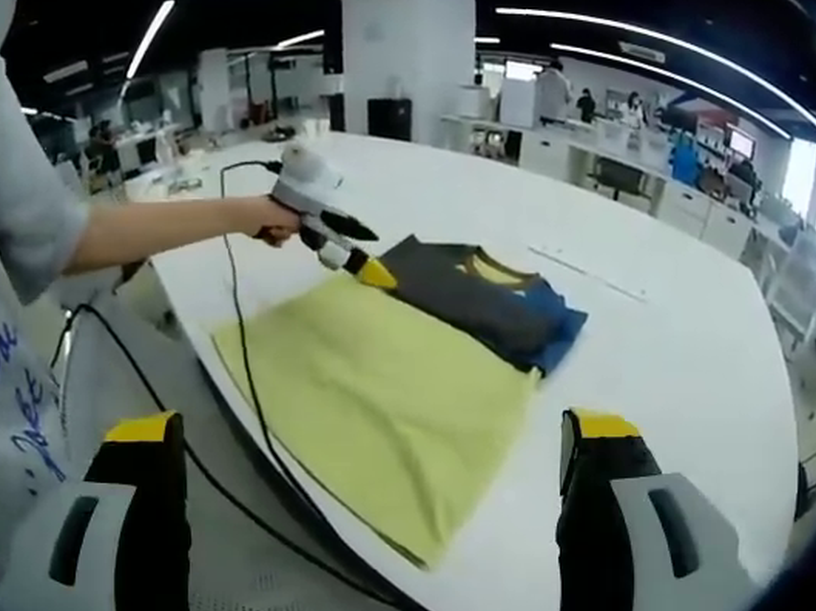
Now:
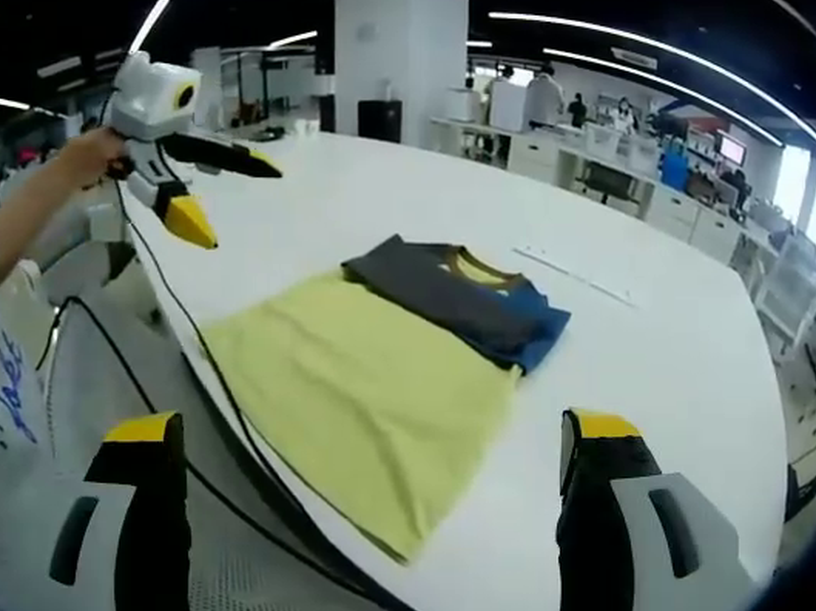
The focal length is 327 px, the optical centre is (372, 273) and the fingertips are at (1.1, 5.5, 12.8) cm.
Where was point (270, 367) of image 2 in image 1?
[288, 373]
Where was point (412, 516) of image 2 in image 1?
[433, 520]
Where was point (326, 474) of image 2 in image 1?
[346, 480]
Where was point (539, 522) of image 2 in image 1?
[547, 524]
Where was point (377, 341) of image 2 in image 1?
[395, 345]
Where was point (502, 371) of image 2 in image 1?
[521, 373]
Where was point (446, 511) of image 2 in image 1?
[466, 515]
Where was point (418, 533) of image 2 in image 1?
[439, 537]
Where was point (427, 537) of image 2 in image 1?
[447, 542]
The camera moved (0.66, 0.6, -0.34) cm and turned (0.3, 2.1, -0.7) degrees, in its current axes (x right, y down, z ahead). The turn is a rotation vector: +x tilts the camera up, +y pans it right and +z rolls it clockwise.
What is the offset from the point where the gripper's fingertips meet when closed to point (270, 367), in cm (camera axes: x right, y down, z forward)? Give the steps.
Match in image 1: (288, 373)
Lens distortion: small
Without the rotation = (288, 373) rotated by (-0.3, -2.1, 0.7) degrees = (274, 375)
Disparity in y = 375 - 367 = 8 px, too small to triangulate
Depth ~ 35.3 cm
Right of the camera ~ -11.7 cm
Down from the camera ~ 10.9 cm
From the fingertips = (right, down, depth) - fingertips = (-11.7, 10.9, 35.3) - (1.1, 5.5, 12.8) = (-12.8, 5.4, 22.5) cm
Would the fingertips close on that exact spot? no
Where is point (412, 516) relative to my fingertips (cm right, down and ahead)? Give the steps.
Match in image 1: (433, 520)
Lens distortion: too large to triangulate
Depth ~ 21.3 cm
Right of the camera ~ 3.3 cm
Down from the camera ~ 19.9 cm
From the fingertips = (right, down, depth) - fingertips = (3.3, 19.9, 21.3) - (1.1, 5.5, 12.8) = (2.2, 14.4, 8.5) cm
Would the fingertips close on that exact spot? no
